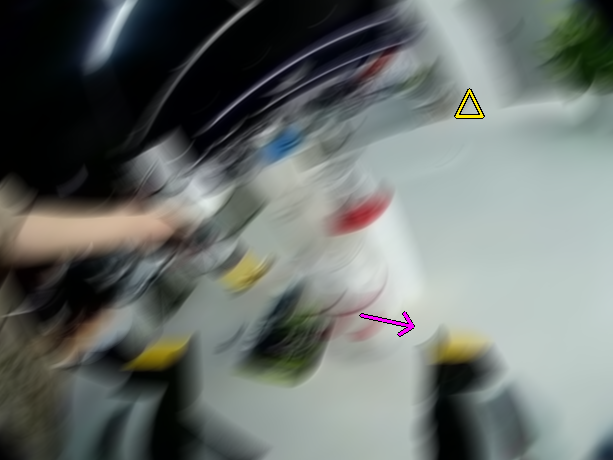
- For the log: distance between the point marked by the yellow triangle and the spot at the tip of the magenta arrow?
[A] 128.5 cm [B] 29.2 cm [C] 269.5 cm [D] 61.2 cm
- [C]
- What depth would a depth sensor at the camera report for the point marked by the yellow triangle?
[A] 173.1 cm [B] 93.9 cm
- [A]
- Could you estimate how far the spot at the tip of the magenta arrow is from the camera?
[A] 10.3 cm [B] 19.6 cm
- [B]
